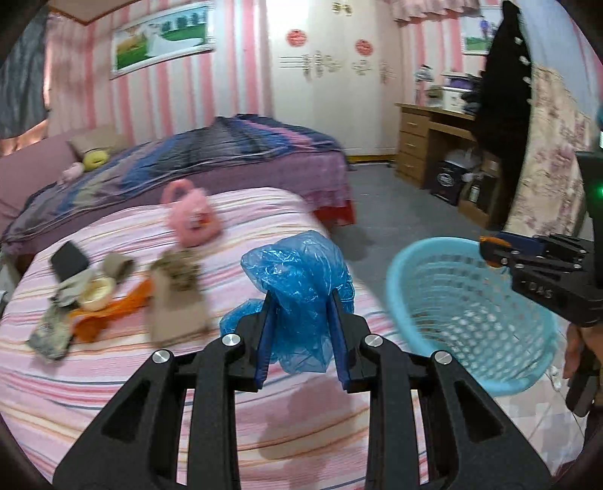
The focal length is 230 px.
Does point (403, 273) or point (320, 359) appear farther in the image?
point (403, 273)

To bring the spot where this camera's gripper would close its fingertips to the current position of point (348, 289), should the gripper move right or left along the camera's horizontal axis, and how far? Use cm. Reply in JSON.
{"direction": "right", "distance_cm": 2.7}

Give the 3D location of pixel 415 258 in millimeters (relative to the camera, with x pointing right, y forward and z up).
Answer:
(156, 292, -25)

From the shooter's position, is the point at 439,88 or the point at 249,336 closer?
the point at 249,336

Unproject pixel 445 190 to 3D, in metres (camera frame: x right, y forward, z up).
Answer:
(1.173, 1.606, 0.402)

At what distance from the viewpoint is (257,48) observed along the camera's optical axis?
202.2 centimetres

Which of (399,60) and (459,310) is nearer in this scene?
(459,310)

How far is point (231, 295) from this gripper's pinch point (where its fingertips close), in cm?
13.7

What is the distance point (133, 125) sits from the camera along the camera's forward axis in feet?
6.537

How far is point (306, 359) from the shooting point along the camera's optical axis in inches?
4.66

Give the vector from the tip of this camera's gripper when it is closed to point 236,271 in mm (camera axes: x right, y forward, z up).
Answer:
(-78, 140, -4)

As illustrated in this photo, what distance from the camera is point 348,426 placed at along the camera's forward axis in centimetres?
12.6

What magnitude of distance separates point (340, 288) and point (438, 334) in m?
0.379

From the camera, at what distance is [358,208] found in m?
1.539

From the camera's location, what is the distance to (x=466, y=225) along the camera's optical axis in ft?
4.281

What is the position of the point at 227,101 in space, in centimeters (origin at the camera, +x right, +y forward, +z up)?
(-86.1, 228.5, 161.9)

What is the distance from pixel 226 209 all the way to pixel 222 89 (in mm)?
2579

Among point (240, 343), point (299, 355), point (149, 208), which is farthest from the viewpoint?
point (149, 208)

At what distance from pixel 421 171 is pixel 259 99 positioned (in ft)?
6.519

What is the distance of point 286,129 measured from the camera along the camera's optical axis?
1.145 m

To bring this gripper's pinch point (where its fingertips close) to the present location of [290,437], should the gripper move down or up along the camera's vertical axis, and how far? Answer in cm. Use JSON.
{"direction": "down", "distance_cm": 10.6}

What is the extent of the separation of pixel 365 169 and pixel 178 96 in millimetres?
2299

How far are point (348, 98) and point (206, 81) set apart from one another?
1.622 metres

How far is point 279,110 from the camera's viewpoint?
1.992 meters

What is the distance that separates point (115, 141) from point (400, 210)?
9.728 feet

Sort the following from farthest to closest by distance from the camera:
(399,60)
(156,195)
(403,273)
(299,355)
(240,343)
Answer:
(399,60) → (156,195) → (403,273) → (299,355) → (240,343)

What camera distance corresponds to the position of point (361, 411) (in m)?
0.134
